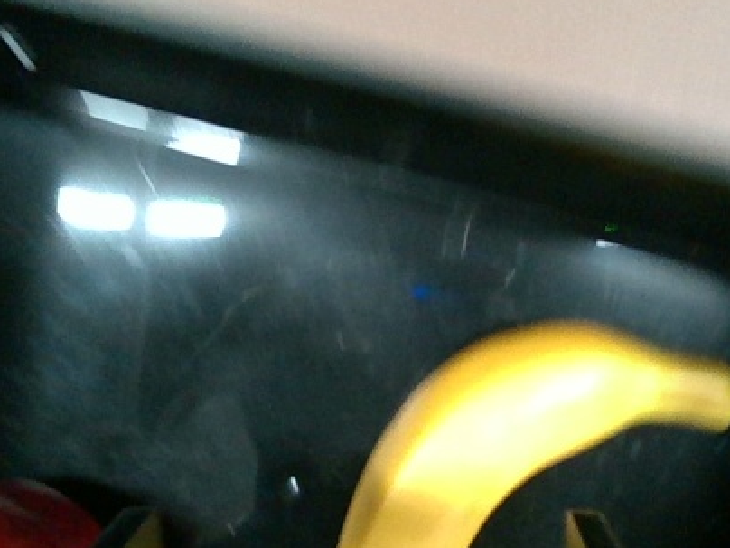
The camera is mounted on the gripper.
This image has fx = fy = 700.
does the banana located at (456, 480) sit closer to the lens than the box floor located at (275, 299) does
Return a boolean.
true
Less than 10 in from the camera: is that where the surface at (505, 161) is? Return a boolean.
true
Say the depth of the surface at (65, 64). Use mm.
roughly 190 mm
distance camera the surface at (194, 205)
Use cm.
roughly 23.6 cm
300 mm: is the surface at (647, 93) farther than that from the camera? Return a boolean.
false
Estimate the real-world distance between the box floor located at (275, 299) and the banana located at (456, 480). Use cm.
roughly 8.6 cm
